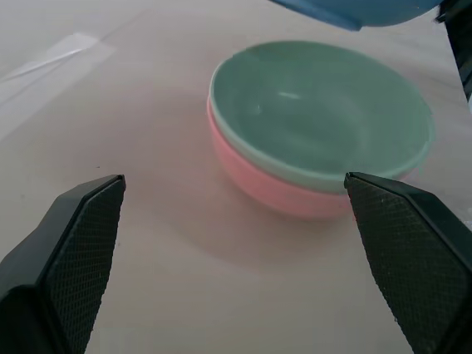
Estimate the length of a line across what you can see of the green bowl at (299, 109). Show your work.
Real size ≈ 13.1 cm
Opposite edges: (212, 83), (428, 149)
Size in pixels = √((428 - 212)² + (149 - 83)²) = 226 px
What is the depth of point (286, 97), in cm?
25.9
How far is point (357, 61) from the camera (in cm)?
24.2
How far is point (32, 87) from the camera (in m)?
0.287
